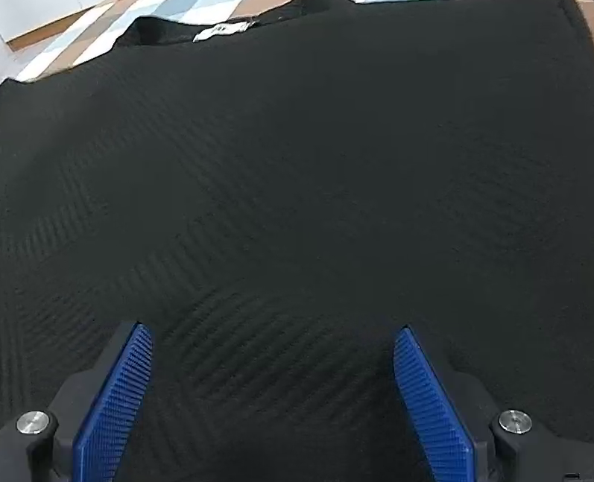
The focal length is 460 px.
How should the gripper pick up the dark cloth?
Pinch a raised fold or an edge of the fabric gently and lift it slowly so it doesn't slip or stretch.
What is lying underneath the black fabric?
A checked cloth with white, brown and blue areas is underneath the black fabric.
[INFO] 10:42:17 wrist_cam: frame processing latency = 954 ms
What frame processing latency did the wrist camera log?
The log gives a frame processing latency of 954 ms.
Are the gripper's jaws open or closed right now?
They are open.
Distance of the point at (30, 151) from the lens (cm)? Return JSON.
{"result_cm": 28.4}
